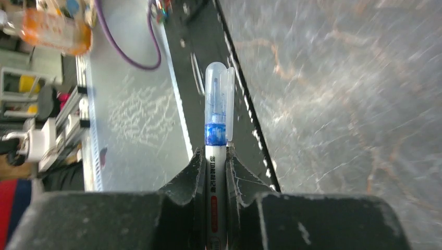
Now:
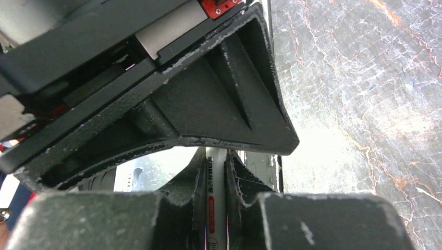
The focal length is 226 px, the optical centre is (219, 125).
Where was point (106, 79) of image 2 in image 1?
out of view
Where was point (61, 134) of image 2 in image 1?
out of view
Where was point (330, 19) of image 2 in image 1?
out of view
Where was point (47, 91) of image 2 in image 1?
out of view
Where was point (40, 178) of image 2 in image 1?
out of view
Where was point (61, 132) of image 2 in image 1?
out of view
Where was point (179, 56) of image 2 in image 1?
out of view
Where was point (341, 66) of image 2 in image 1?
out of view
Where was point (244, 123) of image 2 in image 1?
out of view
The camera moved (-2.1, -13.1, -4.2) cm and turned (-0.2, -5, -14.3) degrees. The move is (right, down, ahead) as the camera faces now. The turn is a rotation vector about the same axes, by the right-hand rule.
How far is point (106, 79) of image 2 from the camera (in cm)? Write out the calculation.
Same point in image 1: out of view, so can't triangulate
Estimated depth ~ 7.0 cm
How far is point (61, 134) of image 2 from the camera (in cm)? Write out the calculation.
Same point in image 1: out of view, so can't triangulate
Estimated depth ~ 6.1 cm
